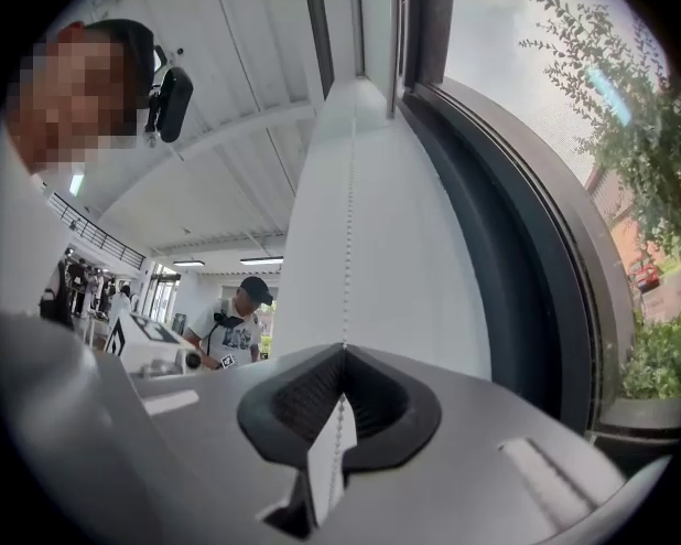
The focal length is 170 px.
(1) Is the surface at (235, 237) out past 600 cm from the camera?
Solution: No
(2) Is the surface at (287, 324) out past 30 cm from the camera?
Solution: No
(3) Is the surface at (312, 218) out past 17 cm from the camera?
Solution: Yes
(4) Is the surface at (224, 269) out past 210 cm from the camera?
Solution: Yes
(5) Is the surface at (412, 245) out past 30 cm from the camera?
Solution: No
